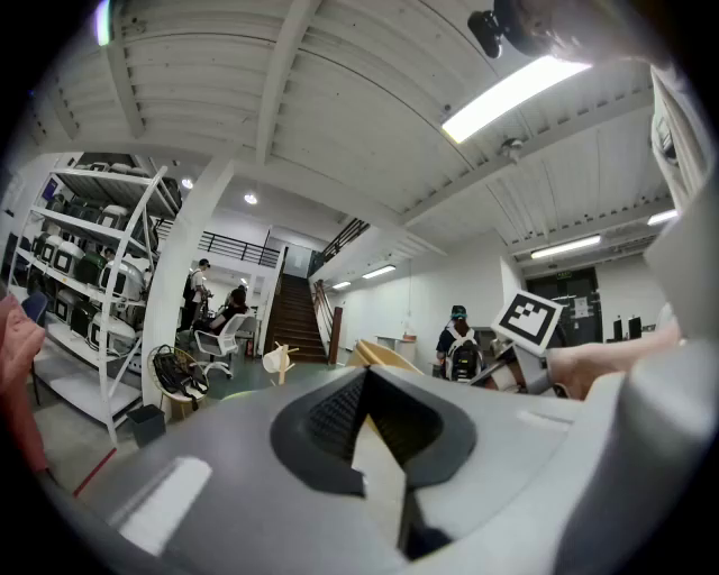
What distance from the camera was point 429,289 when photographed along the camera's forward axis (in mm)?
3256

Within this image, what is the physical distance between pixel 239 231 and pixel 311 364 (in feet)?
21.242

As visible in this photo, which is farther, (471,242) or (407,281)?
(407,281)

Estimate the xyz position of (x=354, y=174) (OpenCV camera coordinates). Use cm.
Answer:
(-9.8, -135.6, 179.8)

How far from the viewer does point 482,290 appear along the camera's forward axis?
2360mm

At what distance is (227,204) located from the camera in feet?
18.494

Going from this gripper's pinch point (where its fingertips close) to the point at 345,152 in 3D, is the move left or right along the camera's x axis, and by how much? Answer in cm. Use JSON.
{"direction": "left", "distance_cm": 19.0}

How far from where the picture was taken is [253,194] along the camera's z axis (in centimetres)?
533.8

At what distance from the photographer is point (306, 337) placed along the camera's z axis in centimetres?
383.1

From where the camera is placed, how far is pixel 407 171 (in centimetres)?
165.9

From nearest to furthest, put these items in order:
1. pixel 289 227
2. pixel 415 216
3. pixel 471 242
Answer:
pixel 415 216 → pixel 471 242 → pixel 289 227

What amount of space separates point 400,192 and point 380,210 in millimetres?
374

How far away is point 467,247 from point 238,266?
7452 mm

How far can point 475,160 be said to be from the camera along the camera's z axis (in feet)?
4.285

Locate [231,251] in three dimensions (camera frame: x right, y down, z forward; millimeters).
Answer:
(-5254, -1502, 5761)

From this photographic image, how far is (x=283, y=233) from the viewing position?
751.9 cm

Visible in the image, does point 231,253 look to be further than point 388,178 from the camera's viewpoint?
Yes

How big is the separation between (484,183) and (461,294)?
1.823 metres

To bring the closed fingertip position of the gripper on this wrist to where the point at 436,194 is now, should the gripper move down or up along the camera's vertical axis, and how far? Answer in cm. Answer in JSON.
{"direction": "up", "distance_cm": 120.8}

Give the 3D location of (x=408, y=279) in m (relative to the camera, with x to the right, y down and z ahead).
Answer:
(1.045, -0.209, 3.793)

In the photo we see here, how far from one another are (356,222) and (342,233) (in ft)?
2.621

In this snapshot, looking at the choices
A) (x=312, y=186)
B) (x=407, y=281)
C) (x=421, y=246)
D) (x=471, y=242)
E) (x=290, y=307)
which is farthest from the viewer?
(x=290, y=307)

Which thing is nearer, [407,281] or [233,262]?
[407,281]

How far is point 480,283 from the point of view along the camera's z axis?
2.409 metres

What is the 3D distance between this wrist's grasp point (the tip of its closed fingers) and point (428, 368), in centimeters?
335.9

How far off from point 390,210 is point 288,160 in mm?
1503

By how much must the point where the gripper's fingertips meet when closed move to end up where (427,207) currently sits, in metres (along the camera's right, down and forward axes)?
(0.819, -1.091, 1.859)
